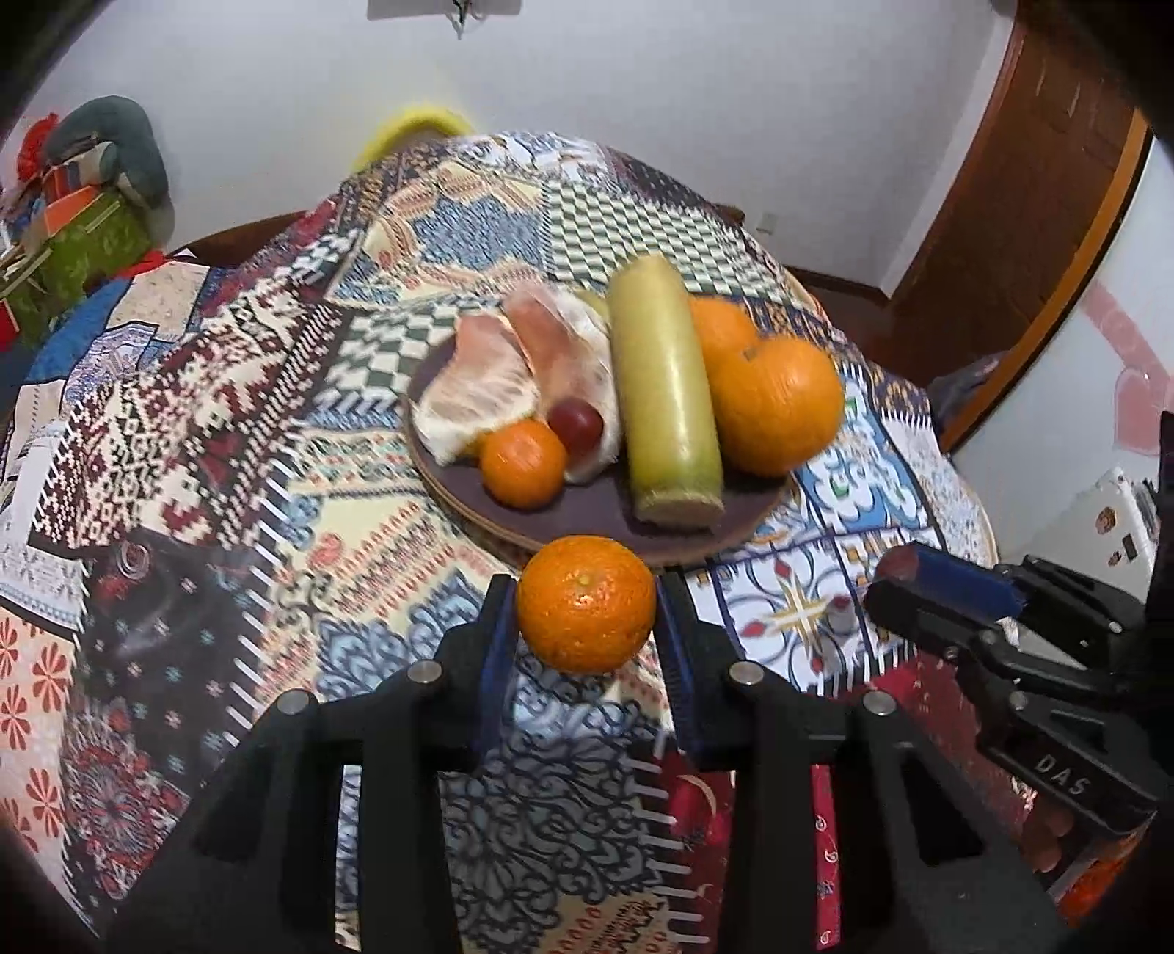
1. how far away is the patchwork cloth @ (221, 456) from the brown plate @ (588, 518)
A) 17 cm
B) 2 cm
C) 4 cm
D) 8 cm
A
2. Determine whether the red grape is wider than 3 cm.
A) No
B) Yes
A
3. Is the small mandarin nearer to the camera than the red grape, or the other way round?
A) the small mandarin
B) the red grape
A
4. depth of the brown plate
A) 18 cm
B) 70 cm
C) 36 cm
A
